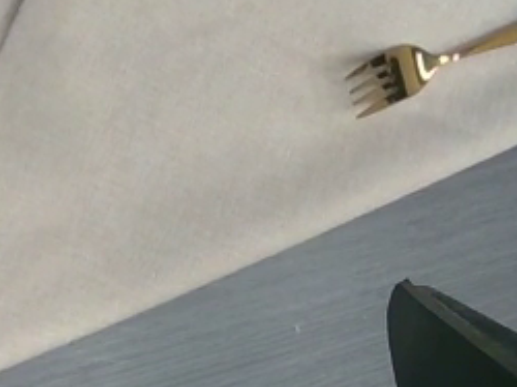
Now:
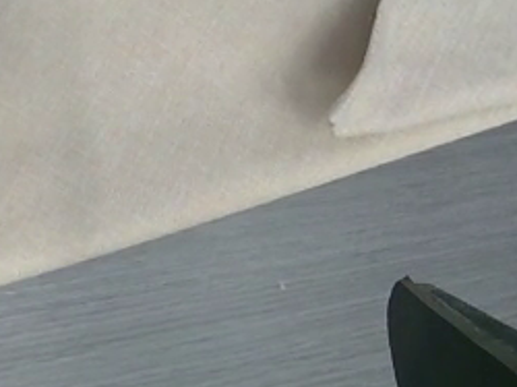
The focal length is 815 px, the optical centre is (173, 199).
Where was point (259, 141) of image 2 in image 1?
[259, 200]
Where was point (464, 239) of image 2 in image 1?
[471, 266]
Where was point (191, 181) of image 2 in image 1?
[199, 243]
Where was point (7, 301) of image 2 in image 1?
[43, 368]
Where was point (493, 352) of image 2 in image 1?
on the gripper
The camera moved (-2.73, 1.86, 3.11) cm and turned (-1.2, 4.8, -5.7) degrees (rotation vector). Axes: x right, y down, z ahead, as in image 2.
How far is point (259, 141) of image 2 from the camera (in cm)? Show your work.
In image 1: (259, 200)
Lens distortion: small
Corrected for the turn = (259, 200) rotated by (1.2, -4.8, 5.7) degrees = (191, 188)
Parallax in x = 191 - 259 = -68 px
Pixels from centre = 191 - 173 = 18 px
Depth = (focal length · move right - pixels from centre · move ahead) / parallax = (815 · (-2.73) - 18 · 3.11) / (-68) = (-2224.95 - 55.98) / (-68) = -2280.93 / (-68) = 33.5 cm
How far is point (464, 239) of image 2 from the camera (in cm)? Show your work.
In image 1: (471, 266)
Lens distortion: small
Corrected for the turn = (471, 266) rotated by (1.2, -4.8, 5.7) degrees = (388, 272)
Parallax in x = 388 - 464 = -76 px
Pixels from centre = 388 - 173 = 215 px
Depth = (focal length · move right - pixels from centre · move ahead) / parallax = (815 · (-2.73) - 215 · 3.11) / (-76) = (-2224.95 - 668.65) / (-76) = -2893.6 / (-76) = 38.1 cm
